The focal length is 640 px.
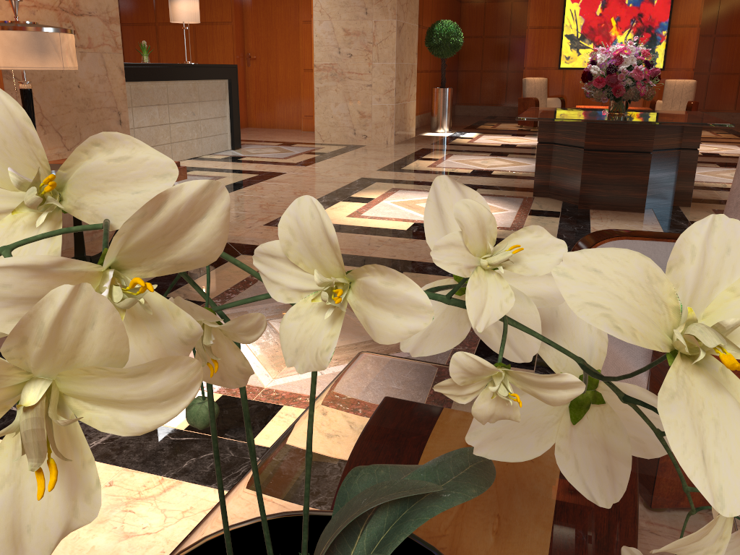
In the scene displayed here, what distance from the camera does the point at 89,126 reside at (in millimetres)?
4143

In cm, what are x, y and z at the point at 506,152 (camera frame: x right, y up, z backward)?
(190, 138, -894)

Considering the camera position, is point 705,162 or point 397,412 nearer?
point 397,412

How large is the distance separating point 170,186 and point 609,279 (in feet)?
0.78

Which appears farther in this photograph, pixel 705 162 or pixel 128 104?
pixel 705 162

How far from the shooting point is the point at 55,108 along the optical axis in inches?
152

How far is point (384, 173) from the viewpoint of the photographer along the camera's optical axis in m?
7.06

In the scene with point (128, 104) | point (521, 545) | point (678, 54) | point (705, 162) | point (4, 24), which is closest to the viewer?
point (521, 545)

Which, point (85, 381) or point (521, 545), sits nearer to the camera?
point (85, 381)

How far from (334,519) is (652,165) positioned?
532 centimetres

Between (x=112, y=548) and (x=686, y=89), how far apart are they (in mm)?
12890

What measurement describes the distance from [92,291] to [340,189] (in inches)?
233

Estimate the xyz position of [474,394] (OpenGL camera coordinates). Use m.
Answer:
(0.06, -0.08, -0.35)

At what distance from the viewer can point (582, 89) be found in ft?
42.9

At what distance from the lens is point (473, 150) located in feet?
30.0

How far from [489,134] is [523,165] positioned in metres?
3.72

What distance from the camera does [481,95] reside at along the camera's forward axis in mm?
15846

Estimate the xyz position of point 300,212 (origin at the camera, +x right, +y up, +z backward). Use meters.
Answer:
(-0.03, 0.02, -0.31)

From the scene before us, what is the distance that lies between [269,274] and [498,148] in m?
9.42

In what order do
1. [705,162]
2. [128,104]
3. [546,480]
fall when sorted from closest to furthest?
[546,480] < [128,104] < [705,162]

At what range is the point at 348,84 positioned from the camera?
9.72 m

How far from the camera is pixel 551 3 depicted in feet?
42.2

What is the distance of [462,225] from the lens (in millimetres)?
335
